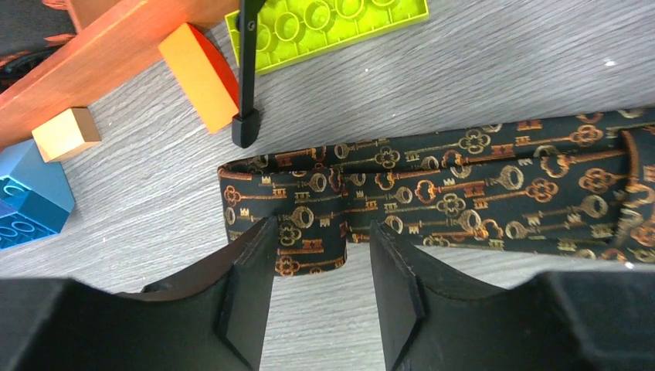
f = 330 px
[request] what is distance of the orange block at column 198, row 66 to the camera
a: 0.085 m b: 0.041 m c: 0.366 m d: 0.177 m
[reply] d
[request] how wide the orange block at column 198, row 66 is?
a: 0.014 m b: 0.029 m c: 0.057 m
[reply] b
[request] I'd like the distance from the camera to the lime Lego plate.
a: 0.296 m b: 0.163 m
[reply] b
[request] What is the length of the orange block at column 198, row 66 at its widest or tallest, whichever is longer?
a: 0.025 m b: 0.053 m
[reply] b
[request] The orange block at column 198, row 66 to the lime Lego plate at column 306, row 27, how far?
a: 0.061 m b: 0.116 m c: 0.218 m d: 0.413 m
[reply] a
